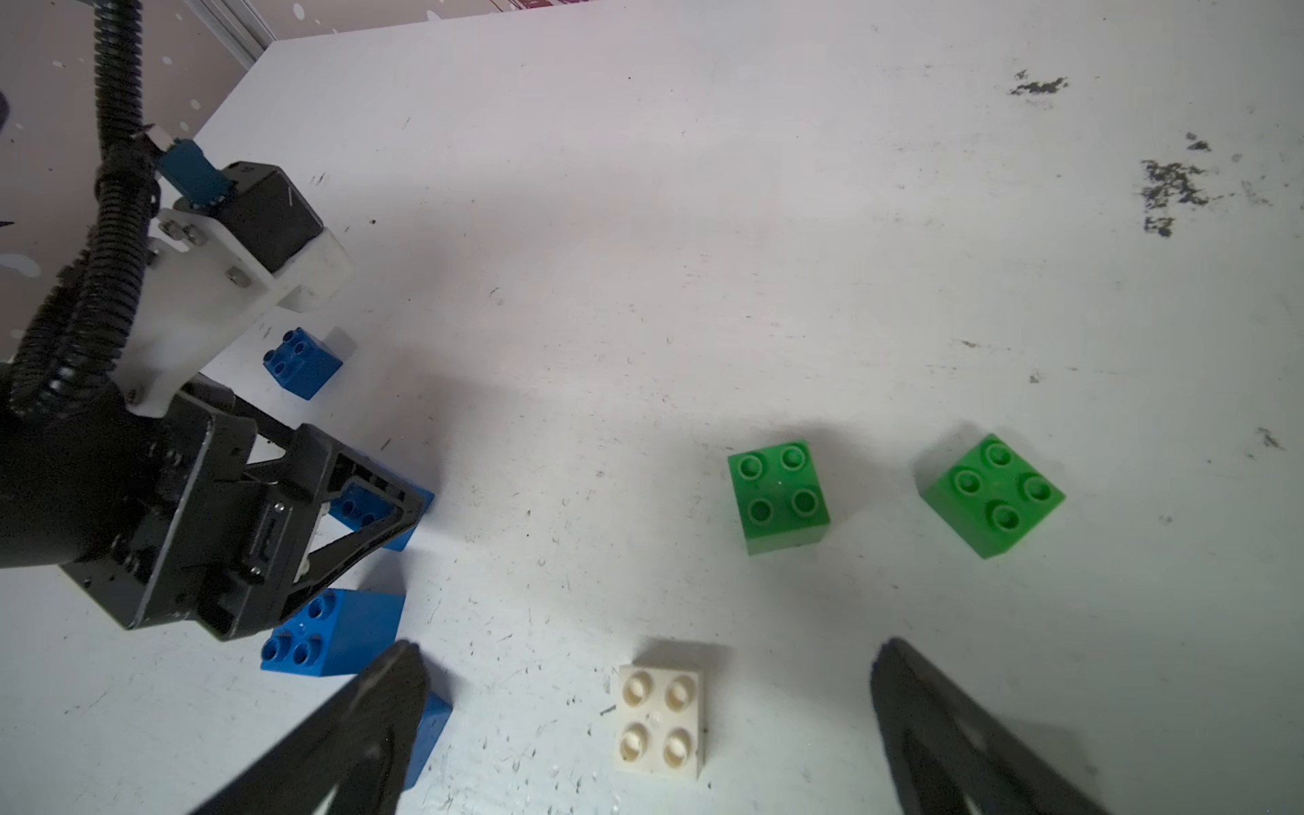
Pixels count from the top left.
How broad is the white brick?
(a) 1.0 centimeters
(b) 3.2 centimeters
(c) 1.8 centimeters

(b) 3.2 centimeters

